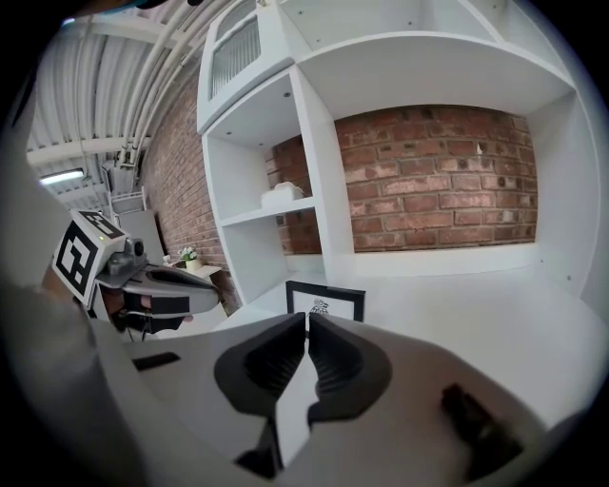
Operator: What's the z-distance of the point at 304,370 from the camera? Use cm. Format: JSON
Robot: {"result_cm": 18.8}
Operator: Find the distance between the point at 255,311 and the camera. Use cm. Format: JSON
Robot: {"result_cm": 35.5}
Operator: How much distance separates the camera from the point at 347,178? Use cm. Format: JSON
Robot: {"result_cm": 46.0}
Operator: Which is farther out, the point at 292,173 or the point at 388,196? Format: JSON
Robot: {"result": "point at 292,173"}
